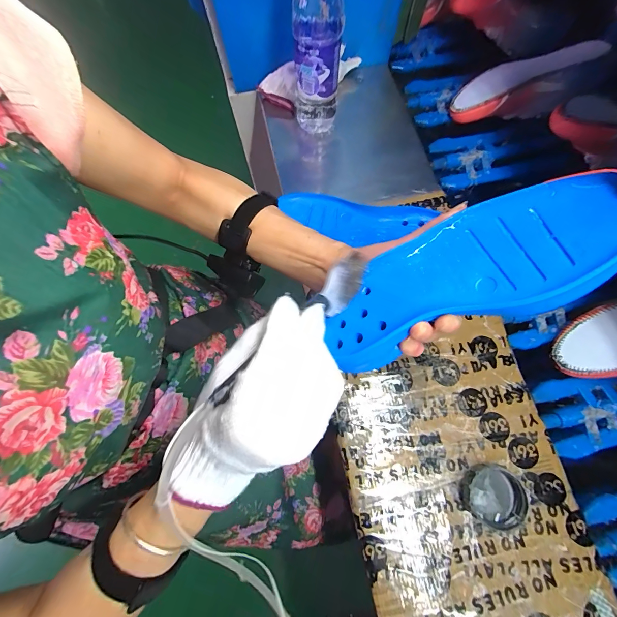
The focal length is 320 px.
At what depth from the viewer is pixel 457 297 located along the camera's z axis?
242mm

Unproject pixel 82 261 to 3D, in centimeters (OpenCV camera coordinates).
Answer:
(-13.9, -2.9, 19.6)

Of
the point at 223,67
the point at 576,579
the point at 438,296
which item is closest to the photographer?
the point at 438,296

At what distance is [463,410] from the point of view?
0.387m

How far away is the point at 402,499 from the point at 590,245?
30.6cm

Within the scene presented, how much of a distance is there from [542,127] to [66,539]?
0.918m

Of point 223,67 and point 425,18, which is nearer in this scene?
point 223,67

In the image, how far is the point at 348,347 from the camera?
268 millimetres

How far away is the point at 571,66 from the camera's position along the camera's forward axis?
48.7 centimetres

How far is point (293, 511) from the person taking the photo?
0.471 m

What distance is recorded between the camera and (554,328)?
0.454 metres

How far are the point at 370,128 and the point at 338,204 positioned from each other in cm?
20.1

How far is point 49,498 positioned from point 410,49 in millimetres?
819

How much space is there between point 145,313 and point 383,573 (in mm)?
358

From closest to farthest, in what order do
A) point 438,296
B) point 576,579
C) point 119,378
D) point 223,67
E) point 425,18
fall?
point 119,378, point 438,296, point 576,579, point 223,67, point 425,18

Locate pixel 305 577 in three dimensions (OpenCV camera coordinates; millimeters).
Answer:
(-6, 451, 537)

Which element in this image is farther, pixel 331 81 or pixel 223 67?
pixel 223 67

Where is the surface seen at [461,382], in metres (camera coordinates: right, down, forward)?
(0.190, 0.093, 0.397)

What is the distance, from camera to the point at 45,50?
18.8cm

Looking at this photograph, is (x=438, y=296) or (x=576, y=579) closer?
(x=438, y=296)

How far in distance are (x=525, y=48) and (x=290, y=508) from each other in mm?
860

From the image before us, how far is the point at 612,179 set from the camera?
8.28 inches

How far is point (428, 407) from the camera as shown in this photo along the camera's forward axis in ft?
1.276
